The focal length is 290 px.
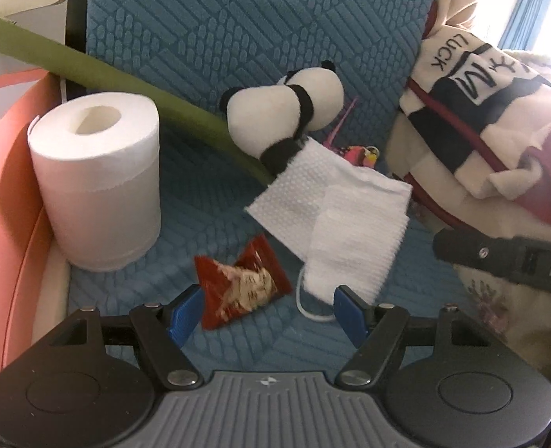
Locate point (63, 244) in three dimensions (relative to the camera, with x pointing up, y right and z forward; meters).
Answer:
(-0.015, -0.159, 0.181)

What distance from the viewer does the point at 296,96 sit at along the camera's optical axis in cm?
20.6

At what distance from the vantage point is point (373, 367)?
6.5 centimetres

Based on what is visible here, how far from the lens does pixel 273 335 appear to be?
0.644 feet

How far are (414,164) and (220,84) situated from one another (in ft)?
0.781

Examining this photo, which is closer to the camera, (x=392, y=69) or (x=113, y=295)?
(x=113, y=295)

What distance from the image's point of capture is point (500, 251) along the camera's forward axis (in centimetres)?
11.5

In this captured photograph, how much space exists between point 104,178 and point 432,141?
31.2cm

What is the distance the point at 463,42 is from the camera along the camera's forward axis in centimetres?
23.8

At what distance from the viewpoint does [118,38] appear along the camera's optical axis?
0.190 m

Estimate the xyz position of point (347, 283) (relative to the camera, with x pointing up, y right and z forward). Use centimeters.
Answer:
(-4.4, 5.4, 21.4)

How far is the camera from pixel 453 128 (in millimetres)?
258

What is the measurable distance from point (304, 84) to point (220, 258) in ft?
0.501

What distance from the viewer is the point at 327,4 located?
22.8cm

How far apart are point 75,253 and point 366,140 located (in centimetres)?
33.8

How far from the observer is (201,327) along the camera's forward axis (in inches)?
7.41

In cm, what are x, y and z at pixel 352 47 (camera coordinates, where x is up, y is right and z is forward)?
(18.6, 8.2, 26.6)

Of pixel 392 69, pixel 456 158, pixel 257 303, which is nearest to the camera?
pixel 257 303

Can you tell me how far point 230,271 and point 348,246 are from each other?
90 millimetres

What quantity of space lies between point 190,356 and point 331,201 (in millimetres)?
148

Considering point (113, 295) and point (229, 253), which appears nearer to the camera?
point (113, 295)

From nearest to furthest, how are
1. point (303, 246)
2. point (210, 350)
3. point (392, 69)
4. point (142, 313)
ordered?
point (142, 313), point (210, 350), point (303, 246), point (392, 69)

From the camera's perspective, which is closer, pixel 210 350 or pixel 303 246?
pixel 210 350
